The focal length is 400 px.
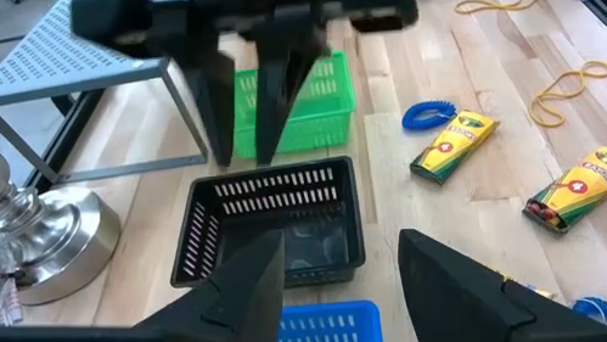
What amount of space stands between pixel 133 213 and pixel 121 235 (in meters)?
0.029

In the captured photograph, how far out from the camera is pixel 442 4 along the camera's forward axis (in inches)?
23.95

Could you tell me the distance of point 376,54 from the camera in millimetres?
553

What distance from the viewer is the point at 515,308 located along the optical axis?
0.063 meters

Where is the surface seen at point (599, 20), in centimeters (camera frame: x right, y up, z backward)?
(38.7, 19.7, -50.8)

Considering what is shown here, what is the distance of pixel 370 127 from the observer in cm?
45.9

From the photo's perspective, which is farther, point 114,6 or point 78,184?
point 78,184

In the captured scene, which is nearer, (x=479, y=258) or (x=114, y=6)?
(x=114, y=6)

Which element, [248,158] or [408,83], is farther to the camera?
[408,83]

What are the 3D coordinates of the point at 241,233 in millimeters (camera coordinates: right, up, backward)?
(-62, -62, -392)

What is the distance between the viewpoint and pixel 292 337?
0.951ft

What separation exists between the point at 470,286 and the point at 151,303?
352 mm

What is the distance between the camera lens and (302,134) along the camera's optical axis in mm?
429

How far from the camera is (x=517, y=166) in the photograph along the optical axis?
380 millimetres

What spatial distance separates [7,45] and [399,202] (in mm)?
3917

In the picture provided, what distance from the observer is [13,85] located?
16.14 inches

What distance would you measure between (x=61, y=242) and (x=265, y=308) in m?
0.378

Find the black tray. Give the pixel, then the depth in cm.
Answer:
[270, 191], 38.4 cm
